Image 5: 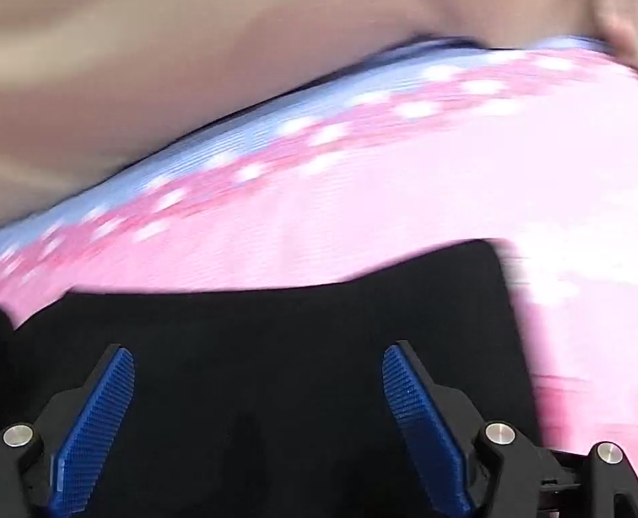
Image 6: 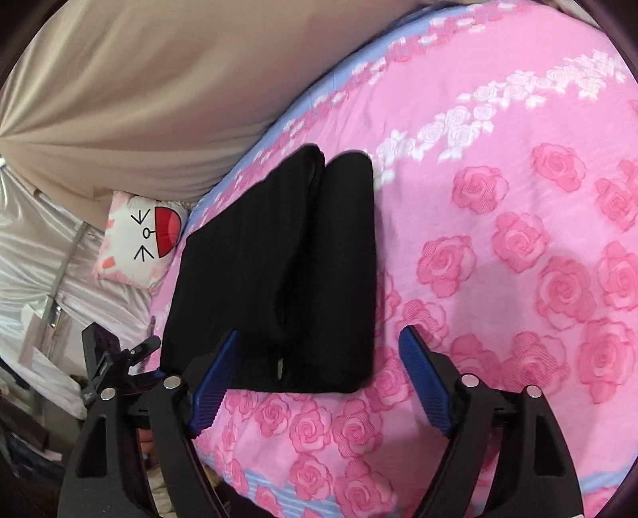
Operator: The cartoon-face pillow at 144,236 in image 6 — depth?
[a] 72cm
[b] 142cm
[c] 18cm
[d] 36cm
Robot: [a]
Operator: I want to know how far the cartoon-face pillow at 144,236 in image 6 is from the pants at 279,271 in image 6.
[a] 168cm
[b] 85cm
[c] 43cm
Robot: [b]
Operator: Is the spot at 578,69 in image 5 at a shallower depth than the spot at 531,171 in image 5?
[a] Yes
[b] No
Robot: [b]
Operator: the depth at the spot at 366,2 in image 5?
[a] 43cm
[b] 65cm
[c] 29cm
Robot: [a]
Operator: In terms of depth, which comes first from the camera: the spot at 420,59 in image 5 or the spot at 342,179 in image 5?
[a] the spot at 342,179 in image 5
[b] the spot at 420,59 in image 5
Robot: [a]
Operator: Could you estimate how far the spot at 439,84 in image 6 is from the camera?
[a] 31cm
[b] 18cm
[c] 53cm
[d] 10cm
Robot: [b]
